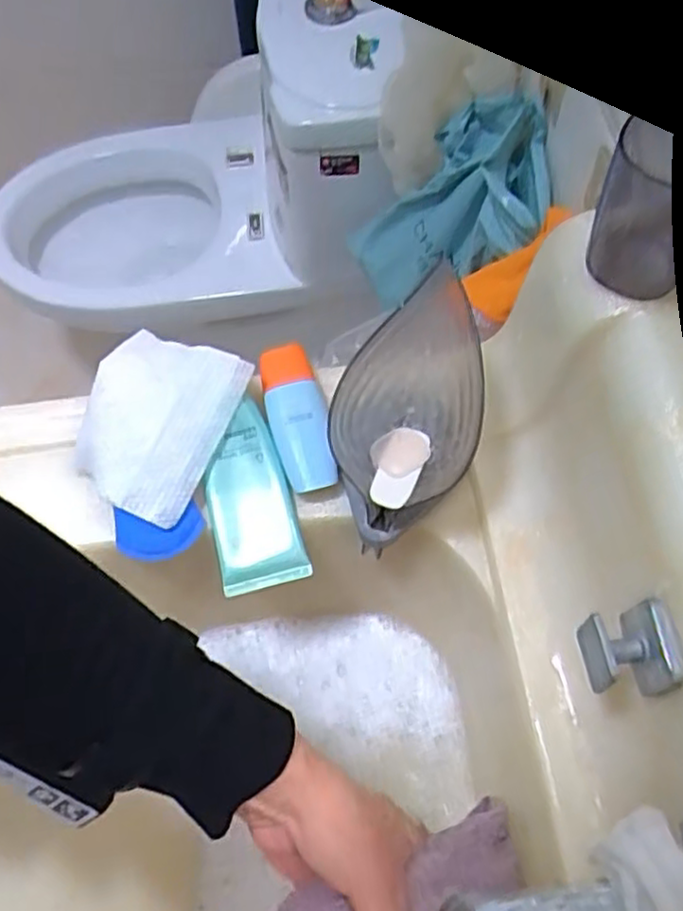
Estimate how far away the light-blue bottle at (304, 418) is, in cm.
52.2
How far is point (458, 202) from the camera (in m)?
0.72
